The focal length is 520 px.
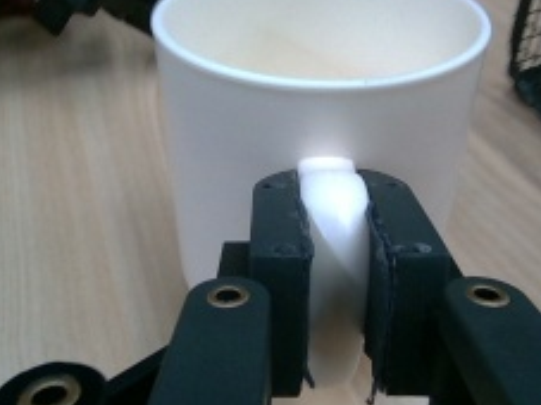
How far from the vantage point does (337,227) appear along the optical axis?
0.08m

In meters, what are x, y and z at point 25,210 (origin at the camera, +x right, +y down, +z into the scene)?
(-0.101, 0.003, 0.217)

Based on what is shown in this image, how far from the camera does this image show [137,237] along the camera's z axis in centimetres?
20.3

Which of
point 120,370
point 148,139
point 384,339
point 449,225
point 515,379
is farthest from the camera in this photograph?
point 148,139

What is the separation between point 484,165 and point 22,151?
20.8cm

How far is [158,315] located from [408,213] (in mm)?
119

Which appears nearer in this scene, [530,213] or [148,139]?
[530,213]

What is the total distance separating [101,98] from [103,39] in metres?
0.06

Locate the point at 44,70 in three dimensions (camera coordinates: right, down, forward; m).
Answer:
(-0.126, -0.074, 0.289)

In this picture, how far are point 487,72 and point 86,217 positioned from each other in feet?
0.67

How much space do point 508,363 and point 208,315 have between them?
35 millimetres

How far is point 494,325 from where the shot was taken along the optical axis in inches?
2.47

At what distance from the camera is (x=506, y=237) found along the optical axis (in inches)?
7.53

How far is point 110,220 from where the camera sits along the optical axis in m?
0.21

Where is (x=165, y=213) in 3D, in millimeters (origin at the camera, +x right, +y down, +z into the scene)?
(-42, 4, 211)

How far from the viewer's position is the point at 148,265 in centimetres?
19.4

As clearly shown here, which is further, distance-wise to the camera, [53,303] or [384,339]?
[53,303]

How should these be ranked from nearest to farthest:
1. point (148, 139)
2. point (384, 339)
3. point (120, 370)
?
point (384, 339), point (120, 370), point (148, 139)

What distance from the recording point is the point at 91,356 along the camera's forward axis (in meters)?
0.17

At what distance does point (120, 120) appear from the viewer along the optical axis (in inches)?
9.98

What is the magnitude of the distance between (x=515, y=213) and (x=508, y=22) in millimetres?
151

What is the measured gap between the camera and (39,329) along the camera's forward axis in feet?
0.59
